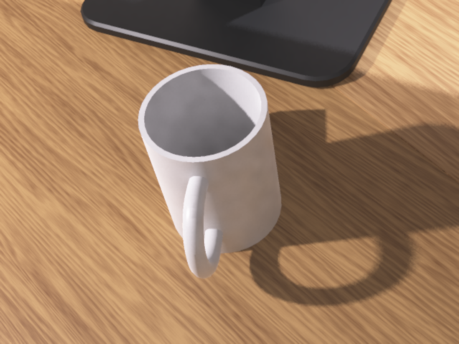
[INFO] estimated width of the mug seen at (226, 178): 6.2 cm
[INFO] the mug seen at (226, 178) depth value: 34.6 cm
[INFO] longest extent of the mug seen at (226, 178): 10.5 cm
